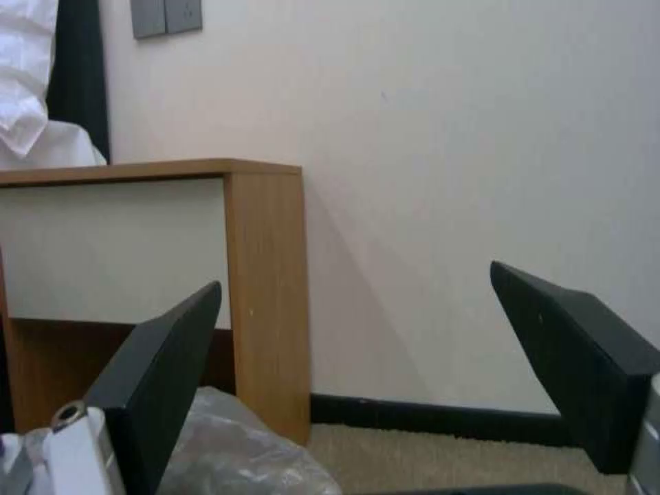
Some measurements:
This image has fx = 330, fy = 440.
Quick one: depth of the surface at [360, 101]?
I'd estimate 27.1 inches.
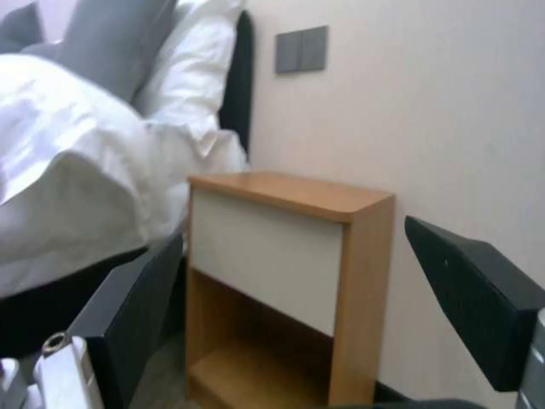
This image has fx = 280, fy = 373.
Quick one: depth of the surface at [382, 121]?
I'd estimate 27.8 inches.
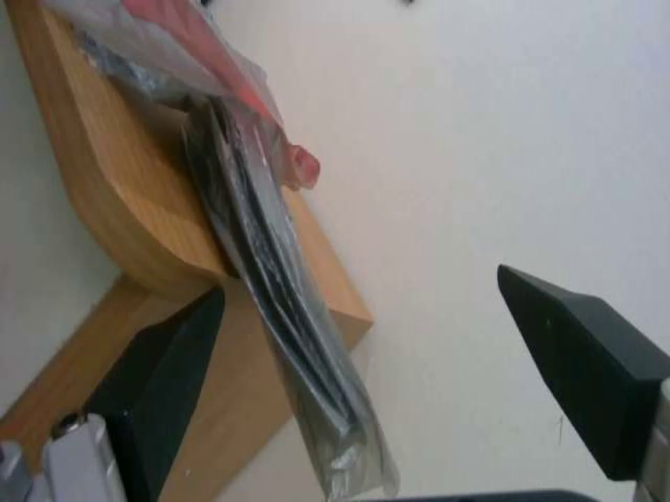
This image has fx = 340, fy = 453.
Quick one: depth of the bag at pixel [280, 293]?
I'd estimate 4.6 inches.
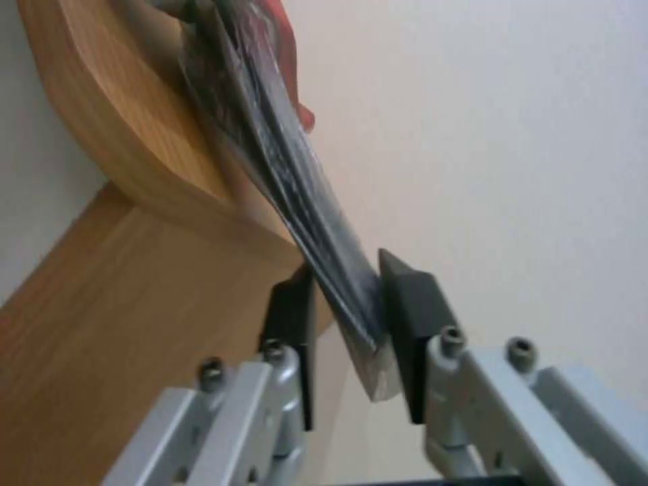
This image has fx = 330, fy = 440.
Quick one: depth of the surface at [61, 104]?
I'd estimate 3.1 inches.
